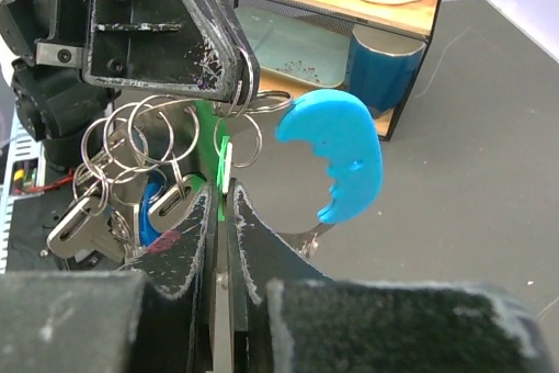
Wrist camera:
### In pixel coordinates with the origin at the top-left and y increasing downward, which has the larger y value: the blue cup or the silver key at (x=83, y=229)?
The silver key.

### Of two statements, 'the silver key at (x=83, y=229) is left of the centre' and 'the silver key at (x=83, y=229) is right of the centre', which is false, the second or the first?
The second.

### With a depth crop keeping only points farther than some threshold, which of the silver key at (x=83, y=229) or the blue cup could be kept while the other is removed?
The blue cup.

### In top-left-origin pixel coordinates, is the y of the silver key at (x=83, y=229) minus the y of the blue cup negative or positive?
Positive.

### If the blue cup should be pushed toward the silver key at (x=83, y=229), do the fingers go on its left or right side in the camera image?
Right.

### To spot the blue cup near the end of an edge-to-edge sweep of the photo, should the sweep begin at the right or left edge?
Left.

